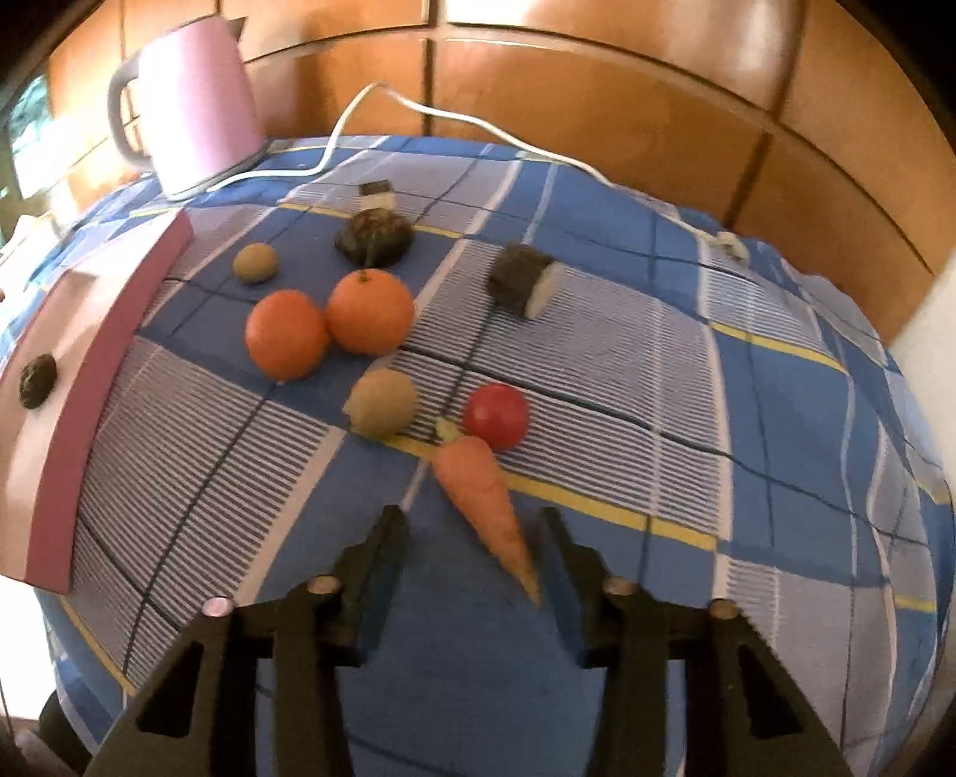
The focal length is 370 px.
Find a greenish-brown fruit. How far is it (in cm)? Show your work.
Pixel: (382, 401)
Edges: (366, 438), (399, 372)
Apparent size = √((399 - 366)² + (438 - 372)²) = 74 px
True size ≈ 2.8 cm
Distance = focal length × true size / apparent size = 370 × 2.8 / 74 = 14.0 cm
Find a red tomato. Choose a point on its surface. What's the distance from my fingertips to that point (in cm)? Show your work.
Where the fingertips would meet: pixel (473, 518), depth ≈ 12.9 cm
Red tomato: pixel (496, 416), depth ≈ 13.1 cm
Forward = object depth - fingertip depth = 13.1 - 12.9 = 0.2 cm
Right of the fingertips ≈ 0.8 cm
Down from the fingertips ≈ -3.7 cm
Distance = √(forward² + right² + down²) = √(0.2² + 0.8² + (-3.7)²) = 3.8 cm
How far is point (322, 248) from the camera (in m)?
0.213
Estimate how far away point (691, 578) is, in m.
0.117
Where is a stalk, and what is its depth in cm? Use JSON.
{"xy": [374, 236], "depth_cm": 19.0}
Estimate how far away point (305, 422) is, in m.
0.143
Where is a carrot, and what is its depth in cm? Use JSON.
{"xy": [483, 502], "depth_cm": 11.8}
